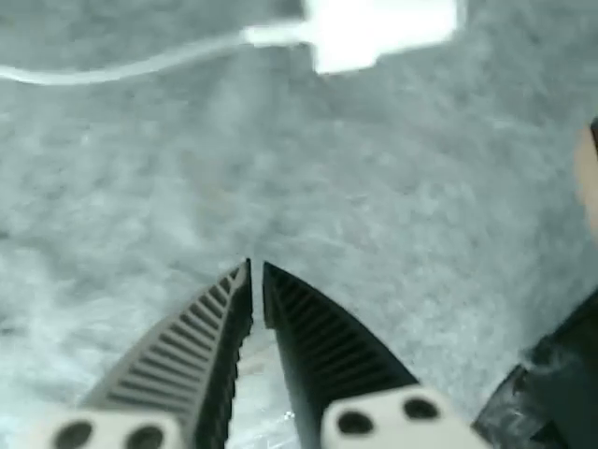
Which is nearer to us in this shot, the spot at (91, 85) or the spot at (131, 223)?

the spot at (91, 85)

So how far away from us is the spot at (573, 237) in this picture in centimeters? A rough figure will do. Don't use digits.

fifteen centimetres

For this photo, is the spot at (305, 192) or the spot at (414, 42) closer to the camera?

the spot at (414, 42)

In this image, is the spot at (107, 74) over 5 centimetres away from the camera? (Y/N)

Y

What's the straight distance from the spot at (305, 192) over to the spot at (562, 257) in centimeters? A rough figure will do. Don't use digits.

ten centimetres

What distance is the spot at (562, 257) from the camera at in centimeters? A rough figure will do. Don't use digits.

sixteen centimetres

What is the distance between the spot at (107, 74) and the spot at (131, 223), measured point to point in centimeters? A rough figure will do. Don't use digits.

five centimetres

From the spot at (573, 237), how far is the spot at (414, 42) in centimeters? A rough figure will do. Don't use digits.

nine centimetres

